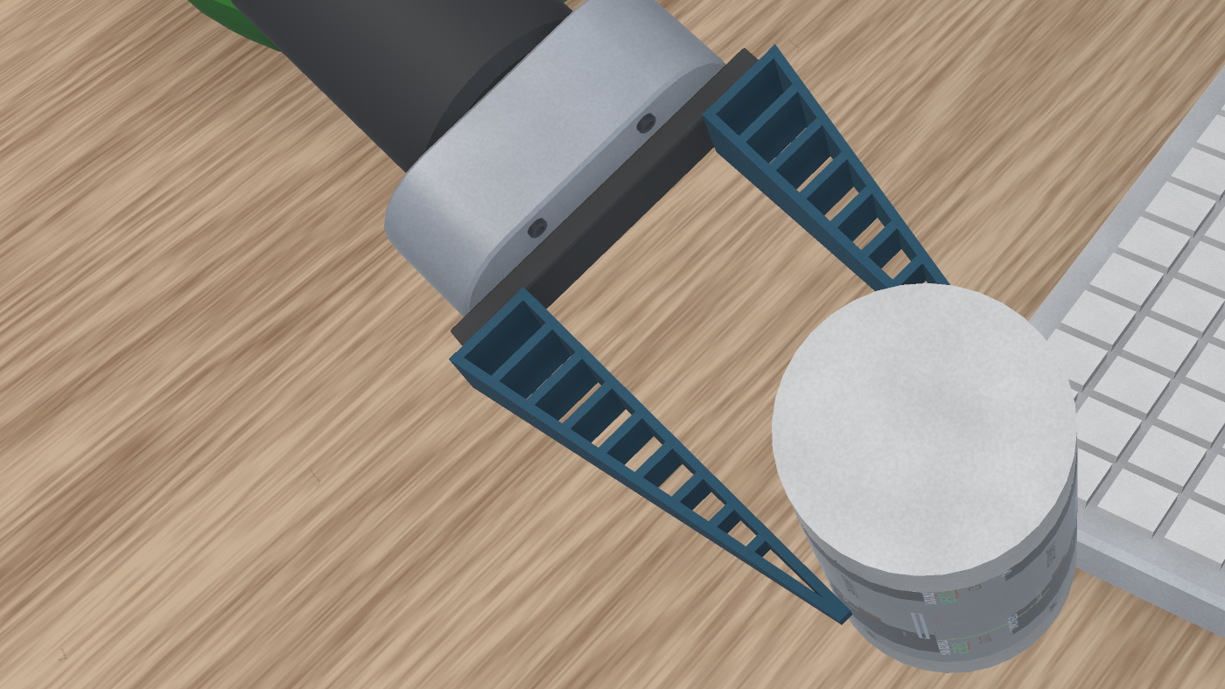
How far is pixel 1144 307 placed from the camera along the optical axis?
677 millimetres

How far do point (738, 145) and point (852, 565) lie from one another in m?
0.128

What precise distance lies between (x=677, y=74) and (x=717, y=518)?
99mm

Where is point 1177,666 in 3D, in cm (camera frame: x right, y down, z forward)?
(14.4, 8.2, 60.4)

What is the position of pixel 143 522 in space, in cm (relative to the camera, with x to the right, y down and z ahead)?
(-12.6, 4.8, 63.3)

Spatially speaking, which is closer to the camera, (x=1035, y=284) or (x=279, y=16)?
(x=279, y=16)

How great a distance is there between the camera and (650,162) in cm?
53.6

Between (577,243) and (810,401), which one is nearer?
(810,401)

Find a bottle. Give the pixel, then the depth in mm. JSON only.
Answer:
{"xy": [934, 472], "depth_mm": 434}

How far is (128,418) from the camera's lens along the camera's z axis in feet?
2.166

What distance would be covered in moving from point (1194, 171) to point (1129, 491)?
0.442 feet

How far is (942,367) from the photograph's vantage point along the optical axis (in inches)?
17.30

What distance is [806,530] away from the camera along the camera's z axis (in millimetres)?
450

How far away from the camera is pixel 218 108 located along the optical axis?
75.5 centimetres

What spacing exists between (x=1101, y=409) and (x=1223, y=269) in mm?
71

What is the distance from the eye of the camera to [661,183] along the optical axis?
546mm

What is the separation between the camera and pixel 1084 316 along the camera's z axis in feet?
2.197

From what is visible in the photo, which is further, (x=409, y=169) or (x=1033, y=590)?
(x=409, y=169)
